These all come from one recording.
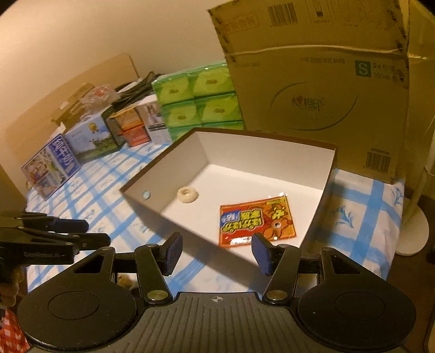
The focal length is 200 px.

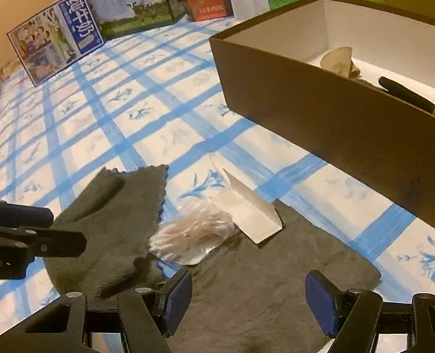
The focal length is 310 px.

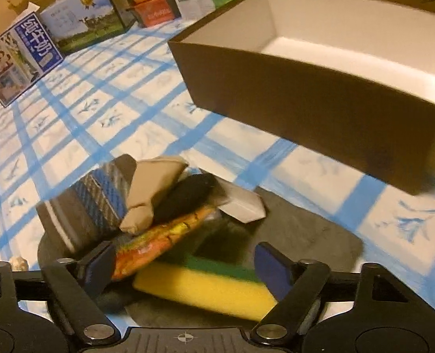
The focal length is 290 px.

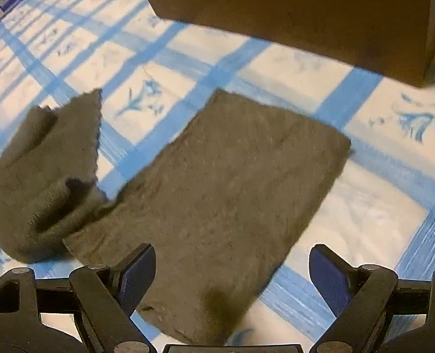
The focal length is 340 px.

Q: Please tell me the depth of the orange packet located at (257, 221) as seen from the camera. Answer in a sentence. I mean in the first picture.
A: Its depth is about 37.6 centimetres.
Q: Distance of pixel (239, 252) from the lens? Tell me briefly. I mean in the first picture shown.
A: 33.8 centimetres.
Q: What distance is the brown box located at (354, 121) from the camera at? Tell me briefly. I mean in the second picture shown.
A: Roughly 26.9 centimetres from the viewpoint.
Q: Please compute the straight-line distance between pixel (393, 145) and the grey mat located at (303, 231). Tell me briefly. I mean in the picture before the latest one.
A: 11.9 centimetres
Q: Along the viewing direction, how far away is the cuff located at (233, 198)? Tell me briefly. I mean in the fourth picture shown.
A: Close to 23.9 centimetres.
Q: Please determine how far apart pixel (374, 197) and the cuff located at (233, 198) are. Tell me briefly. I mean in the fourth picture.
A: Estimated: 9.6 centimetres.
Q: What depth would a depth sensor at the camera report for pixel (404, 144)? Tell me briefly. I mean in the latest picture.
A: Close to 22.4 centimetres.
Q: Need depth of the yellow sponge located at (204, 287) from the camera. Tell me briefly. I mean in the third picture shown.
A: About 19.2 centimetres.
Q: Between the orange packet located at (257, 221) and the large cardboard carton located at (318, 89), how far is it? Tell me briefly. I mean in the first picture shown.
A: Roughly 28.2 centimetres in a straight line.
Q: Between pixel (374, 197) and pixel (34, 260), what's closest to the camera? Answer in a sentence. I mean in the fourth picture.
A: It's pixel (374, 197).
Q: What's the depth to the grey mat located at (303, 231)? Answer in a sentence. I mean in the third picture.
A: It's 26.2 centimetres away.
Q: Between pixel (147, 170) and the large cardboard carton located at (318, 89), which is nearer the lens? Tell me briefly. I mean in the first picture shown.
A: The large cardboard carton located at (318, 89).
